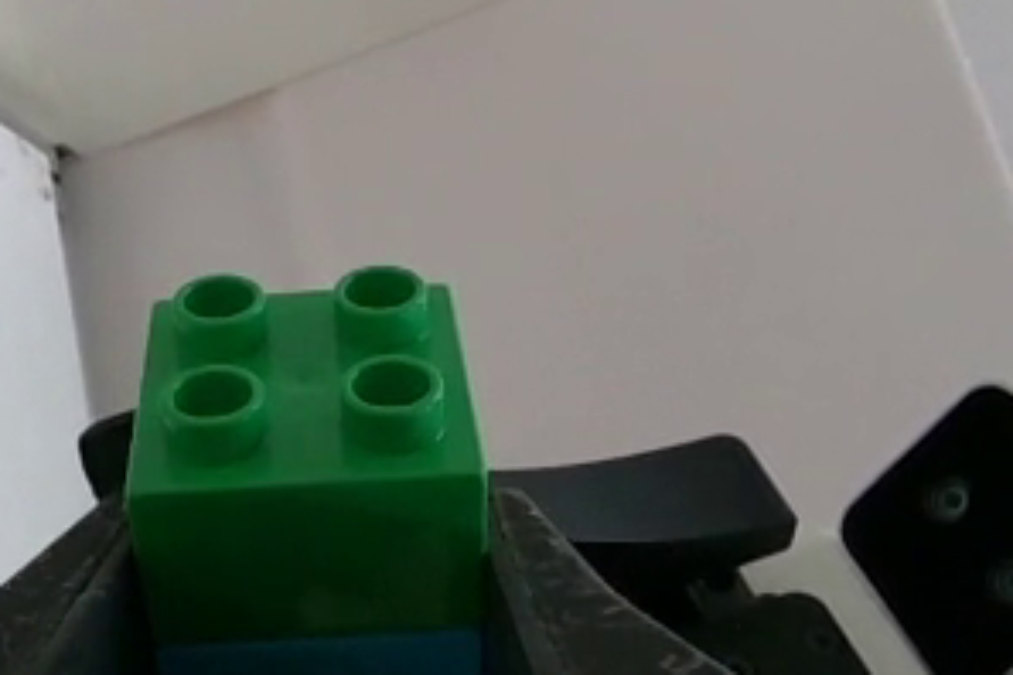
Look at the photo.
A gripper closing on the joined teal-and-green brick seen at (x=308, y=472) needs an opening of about 1.2 inches.
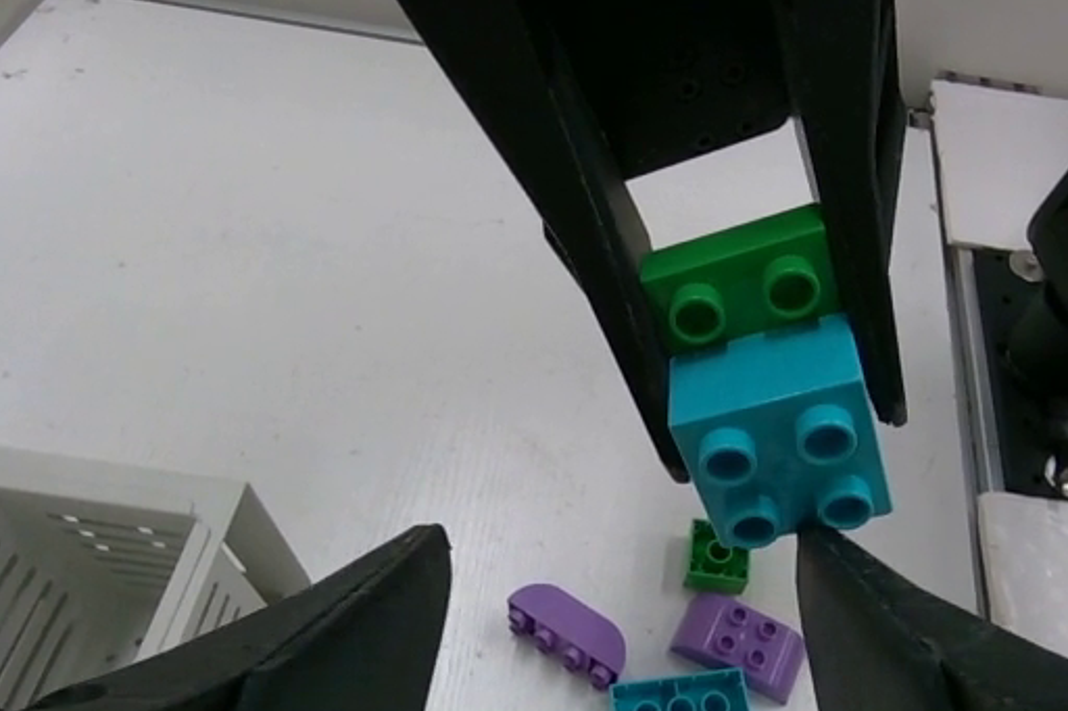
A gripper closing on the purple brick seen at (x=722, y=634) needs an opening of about 1.2 inches.
